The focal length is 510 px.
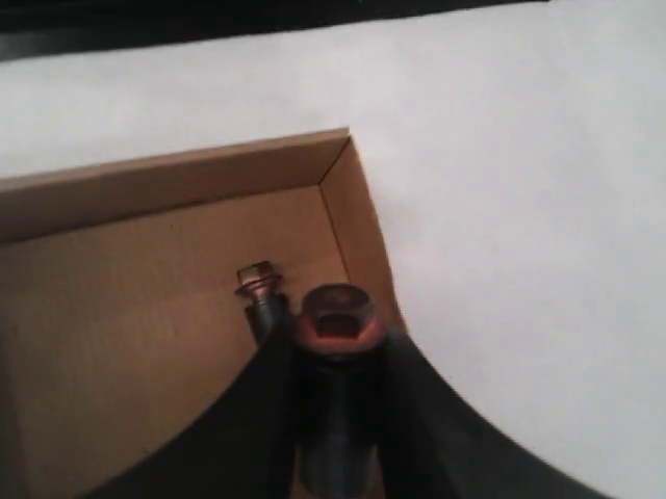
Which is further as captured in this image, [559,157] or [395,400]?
[559,157]

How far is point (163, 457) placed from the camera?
0.221 feet

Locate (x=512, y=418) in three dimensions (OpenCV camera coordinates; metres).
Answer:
(0.076, 0.082, 0.222)

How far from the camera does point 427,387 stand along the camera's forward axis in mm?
88

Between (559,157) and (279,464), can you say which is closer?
(279,464)

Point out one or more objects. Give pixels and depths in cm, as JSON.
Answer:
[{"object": "bolt", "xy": [338, 317], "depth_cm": 10.1}]

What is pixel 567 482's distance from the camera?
62 mm

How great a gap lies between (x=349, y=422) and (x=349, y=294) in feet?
0.08

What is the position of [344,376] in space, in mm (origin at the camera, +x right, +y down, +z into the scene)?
(2, 29, 98)

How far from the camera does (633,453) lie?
231 mm

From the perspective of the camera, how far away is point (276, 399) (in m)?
0.08

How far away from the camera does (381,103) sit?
0.27 meters

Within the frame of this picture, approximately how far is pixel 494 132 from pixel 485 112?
0.042ft

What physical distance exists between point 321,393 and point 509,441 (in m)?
0.04

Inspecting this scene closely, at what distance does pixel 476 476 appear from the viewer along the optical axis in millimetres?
63

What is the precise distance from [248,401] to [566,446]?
0.632 ft

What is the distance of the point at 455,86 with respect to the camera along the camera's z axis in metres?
0.28

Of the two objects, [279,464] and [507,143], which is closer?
[279,464]
